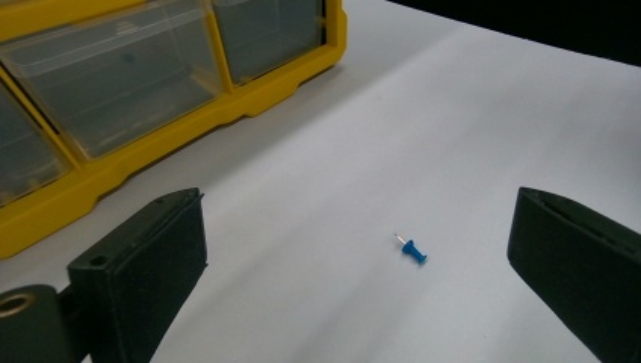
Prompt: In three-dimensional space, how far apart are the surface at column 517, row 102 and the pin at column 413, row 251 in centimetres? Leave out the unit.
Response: 19.5

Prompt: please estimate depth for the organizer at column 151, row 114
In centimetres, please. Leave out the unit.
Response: 23.1

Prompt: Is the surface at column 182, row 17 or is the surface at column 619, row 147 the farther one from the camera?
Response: surface at column 619, row 147

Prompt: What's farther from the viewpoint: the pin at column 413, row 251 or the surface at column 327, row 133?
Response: surface at column 327, row 133

